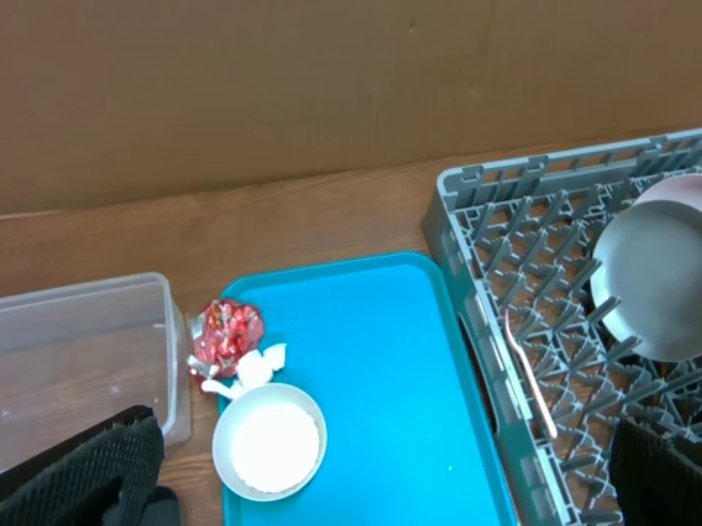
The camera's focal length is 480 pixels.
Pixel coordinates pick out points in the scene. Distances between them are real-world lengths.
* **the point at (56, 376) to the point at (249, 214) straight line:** 315 millimeters
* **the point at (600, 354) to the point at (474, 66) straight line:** 406 millimeters
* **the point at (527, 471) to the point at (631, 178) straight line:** 477 millimeters
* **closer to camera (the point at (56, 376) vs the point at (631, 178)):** The point at (56, 376)
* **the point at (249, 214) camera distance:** 712 millimeters
